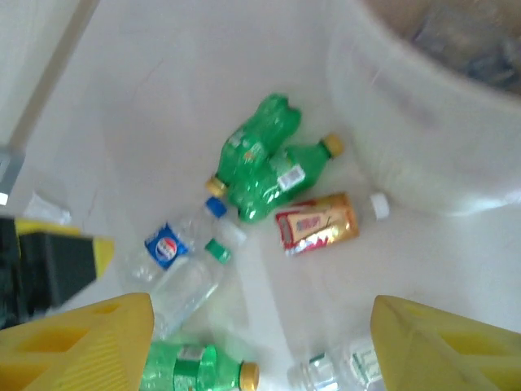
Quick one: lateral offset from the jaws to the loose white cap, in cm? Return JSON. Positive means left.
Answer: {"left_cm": -13.4}
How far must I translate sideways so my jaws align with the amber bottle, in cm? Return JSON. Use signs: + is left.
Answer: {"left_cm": -6.4}
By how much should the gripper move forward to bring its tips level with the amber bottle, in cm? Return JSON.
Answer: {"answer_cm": 24.7}
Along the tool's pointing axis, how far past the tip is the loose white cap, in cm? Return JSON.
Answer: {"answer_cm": 25.6}
